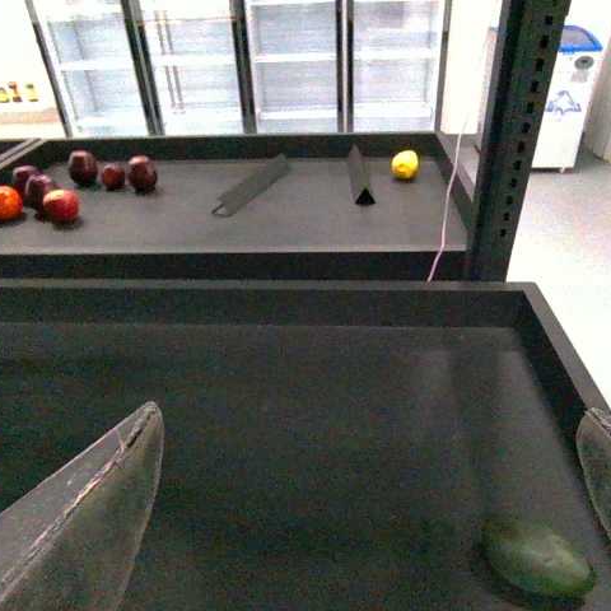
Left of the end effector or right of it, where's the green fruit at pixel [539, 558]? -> Right.
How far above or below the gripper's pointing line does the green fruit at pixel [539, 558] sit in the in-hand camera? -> Down: 336 mm.
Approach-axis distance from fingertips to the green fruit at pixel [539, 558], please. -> 197 mm.
